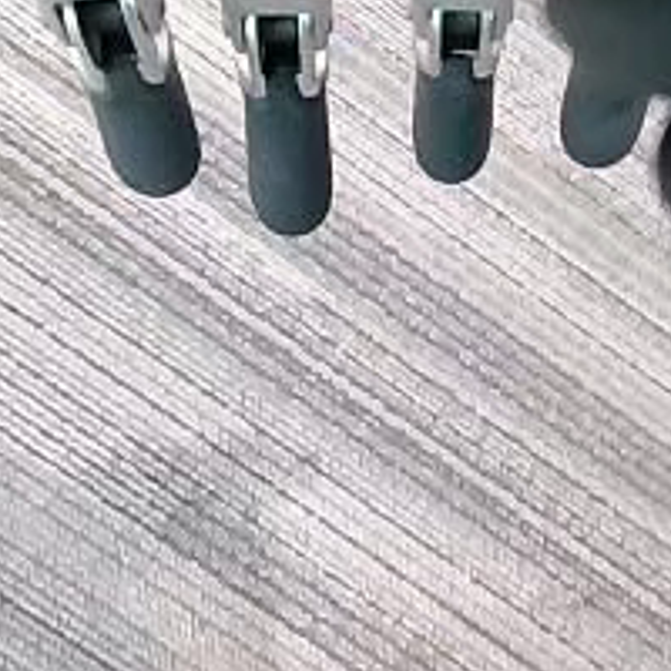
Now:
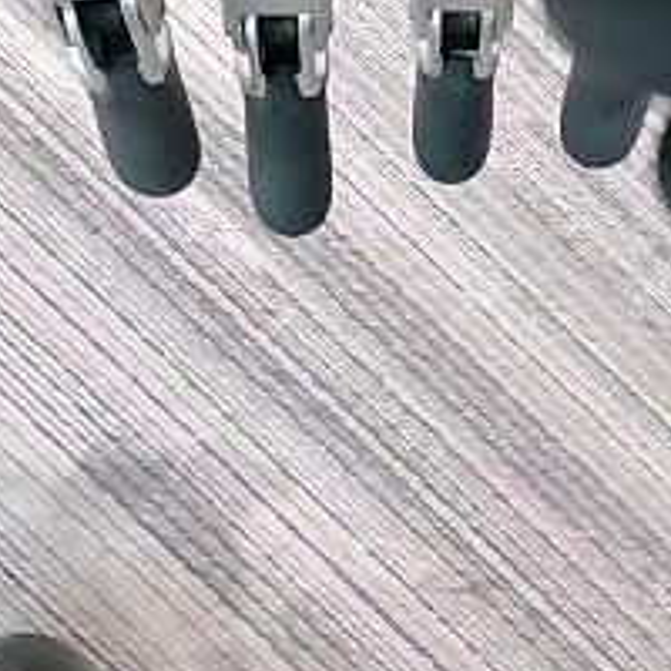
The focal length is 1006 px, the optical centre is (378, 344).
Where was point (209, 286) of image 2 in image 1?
[260, 323]
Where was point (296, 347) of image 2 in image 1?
[361, 374]
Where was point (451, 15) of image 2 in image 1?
on the gripper
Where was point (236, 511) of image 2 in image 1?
[329, 559]
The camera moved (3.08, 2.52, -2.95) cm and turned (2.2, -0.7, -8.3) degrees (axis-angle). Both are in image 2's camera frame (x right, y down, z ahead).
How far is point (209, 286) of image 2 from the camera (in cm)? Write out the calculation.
Same point in image 1: (260, 323)
Lens distortion: small
Without the rotation = (260, 323) rotated by (-2.2, 0.7, 8.3) degrees = (274, 346)
Disparity in x = 274 - 209 = 65 px
Pixels from centre = 274 - 378 = -104 px
Depth = (focal length · move right - pixels from centre · move ahead) / disparity = (1006 · 3.08 - (-104) · (-2.95)) / 65 = (3098.48 - 306.8) / 65 = 2791.68 / 65 = 42.9 cm
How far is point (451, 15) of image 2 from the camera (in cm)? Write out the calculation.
Same point in image 1: it moves with the camera, so can't triangulate
Depth ≈ 14.8 cm
